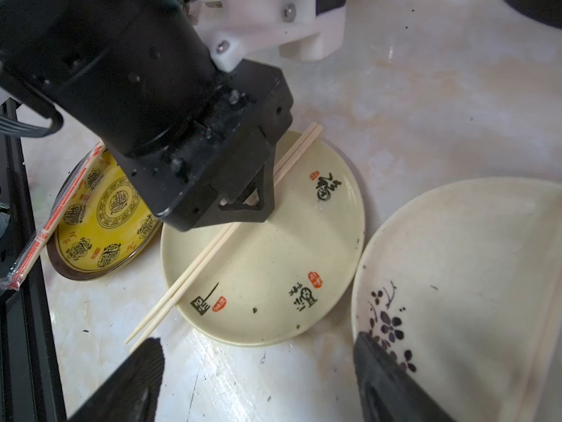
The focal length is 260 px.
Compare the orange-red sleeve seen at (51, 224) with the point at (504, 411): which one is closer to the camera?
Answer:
point at (504, 411)
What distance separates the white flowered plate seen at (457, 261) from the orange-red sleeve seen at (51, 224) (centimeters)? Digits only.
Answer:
33.4
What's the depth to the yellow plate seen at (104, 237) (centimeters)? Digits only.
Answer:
23.6
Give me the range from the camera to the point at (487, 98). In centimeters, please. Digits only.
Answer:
19.9
